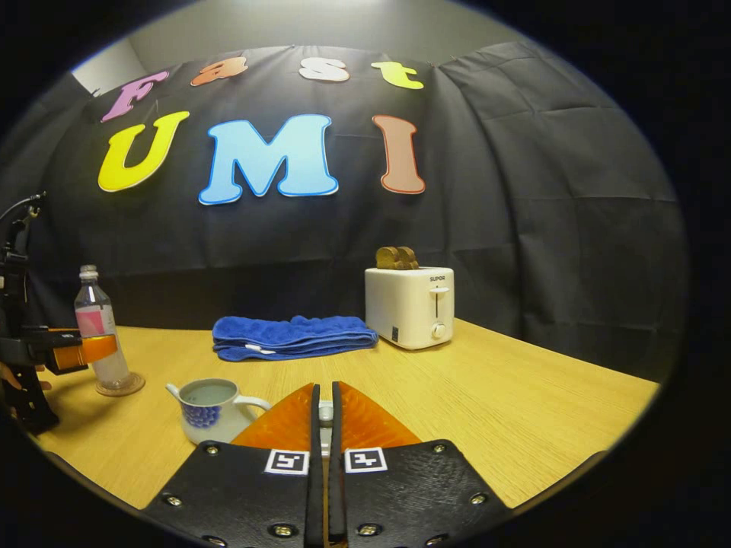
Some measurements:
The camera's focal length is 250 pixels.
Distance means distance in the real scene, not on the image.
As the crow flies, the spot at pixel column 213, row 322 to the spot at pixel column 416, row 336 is 498 mm.
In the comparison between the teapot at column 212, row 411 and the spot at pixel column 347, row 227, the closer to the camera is the teapot at column 212, row 411.
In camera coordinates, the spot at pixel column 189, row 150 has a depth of 478 mm.
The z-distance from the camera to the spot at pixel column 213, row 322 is 532 mm.
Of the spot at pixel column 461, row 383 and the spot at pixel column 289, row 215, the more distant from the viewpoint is the spot at pixel column 289, row 215.
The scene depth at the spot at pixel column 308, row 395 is 118 mm.
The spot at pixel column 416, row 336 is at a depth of 418 mm.
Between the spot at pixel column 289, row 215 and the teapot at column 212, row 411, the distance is 538 mm.
